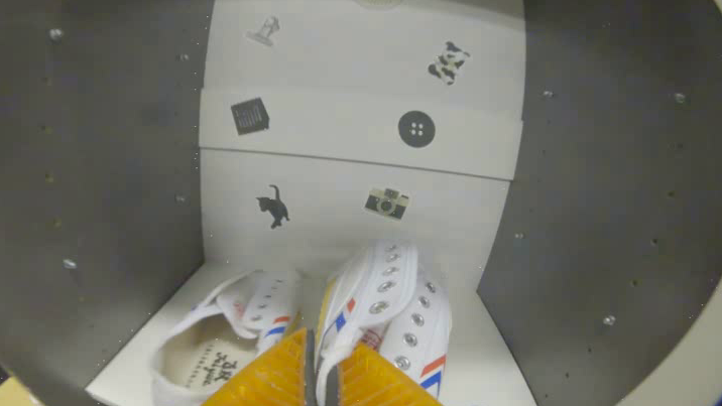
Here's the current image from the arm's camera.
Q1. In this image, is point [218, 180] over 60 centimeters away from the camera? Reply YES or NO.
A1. NO

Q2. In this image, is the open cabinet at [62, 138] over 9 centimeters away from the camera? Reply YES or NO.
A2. YES

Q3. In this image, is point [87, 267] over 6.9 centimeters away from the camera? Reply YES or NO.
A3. YES

